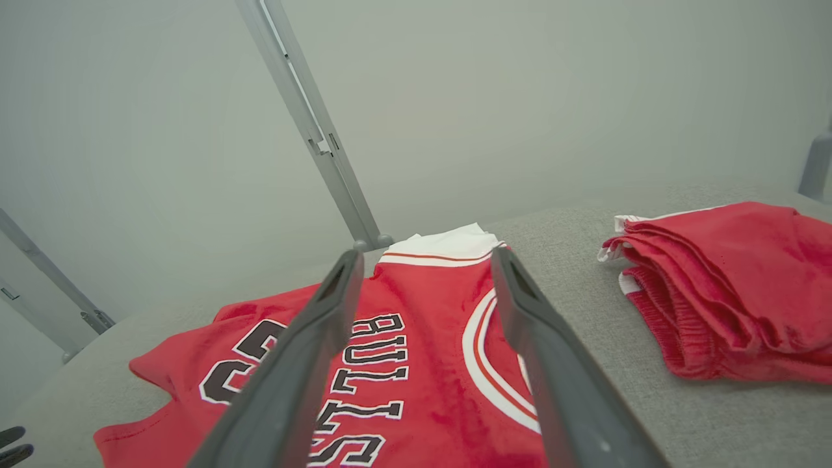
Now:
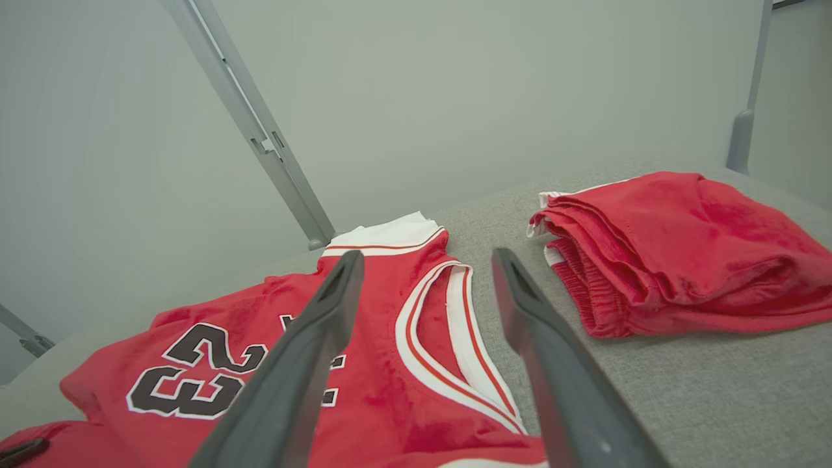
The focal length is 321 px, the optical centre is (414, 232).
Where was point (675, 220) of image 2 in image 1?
[771, 258]
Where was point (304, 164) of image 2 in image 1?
[356, 166]
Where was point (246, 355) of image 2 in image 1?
hidden
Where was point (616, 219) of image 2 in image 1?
[711, 254]
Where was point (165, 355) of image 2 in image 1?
[235, 348]
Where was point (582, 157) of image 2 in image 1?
[642, 175]
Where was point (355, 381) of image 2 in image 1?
[420, 395]
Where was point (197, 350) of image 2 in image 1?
[264, 346]
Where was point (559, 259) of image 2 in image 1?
[635, 287]
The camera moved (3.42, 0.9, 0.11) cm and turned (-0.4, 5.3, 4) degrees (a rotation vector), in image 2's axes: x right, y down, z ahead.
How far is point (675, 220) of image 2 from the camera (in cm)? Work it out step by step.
In image 1: (771, 258)
Lens distortion: too large to triangulate
Estimated depth ≈ 22.1 cm
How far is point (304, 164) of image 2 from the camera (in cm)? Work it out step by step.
In image 1: (356, 166)
Lens distortion: small
Without the rotation = (356, 166) rotated by (0.4, -5.3, -4) degrees = (320, 168)
Parallax in x = 320 − 304 = 16 px
Pixels from centre = 320 − 414 = -94 px
Depth = (focal length × move right − pixels from centre × move ahead) / parallax = (321 × 3.42 − (-94) × 0.11) / 16 = (1097.82 − (-10.34)) / 16 = 1108.16 / 16 = 69.3 cm
